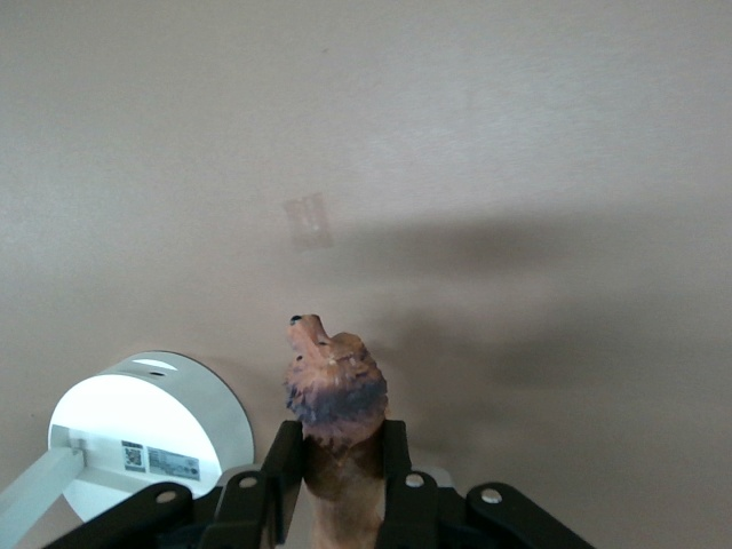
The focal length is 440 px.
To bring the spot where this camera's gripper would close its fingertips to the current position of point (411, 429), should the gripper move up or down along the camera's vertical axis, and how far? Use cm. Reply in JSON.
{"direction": "down", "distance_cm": 2.1}

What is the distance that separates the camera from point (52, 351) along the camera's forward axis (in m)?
0.293

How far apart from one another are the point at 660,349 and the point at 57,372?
0.360 meters

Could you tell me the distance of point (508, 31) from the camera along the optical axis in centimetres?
19.5

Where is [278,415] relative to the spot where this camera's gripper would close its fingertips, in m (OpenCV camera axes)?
(-0.044, 0.019, 0.100)

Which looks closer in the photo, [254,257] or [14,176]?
[254,257]

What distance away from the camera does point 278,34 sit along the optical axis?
217mm

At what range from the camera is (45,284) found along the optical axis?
0.282 meters

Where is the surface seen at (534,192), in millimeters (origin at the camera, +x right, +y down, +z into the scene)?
(77, -41, 206)

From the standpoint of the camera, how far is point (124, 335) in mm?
277

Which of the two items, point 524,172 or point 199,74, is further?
point 199,74

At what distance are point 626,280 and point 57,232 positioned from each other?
1.052ft

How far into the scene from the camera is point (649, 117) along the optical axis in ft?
0.622

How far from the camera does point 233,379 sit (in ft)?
0.871

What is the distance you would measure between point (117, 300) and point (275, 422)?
123mm

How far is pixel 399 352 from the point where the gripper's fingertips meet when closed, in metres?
0.082

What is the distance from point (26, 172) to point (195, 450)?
0.196 metres

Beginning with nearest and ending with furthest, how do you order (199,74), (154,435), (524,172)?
(524,172) < (199,74) < (154,435)

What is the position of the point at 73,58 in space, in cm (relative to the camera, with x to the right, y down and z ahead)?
(-16.5, -12.3, 24.4)

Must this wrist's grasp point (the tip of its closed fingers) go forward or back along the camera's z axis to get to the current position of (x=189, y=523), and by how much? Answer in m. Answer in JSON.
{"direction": "back", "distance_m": 0.058}

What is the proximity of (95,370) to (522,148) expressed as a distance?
29.0 centimetres

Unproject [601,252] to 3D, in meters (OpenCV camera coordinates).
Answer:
(0.108, -0.013, 0.205)

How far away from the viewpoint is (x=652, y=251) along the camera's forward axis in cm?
20.0

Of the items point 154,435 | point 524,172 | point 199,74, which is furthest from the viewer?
point 154,435

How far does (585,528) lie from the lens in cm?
23.5

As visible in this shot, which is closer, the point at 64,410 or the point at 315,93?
the point at 315,93

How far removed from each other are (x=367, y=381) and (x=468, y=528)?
0.195ft
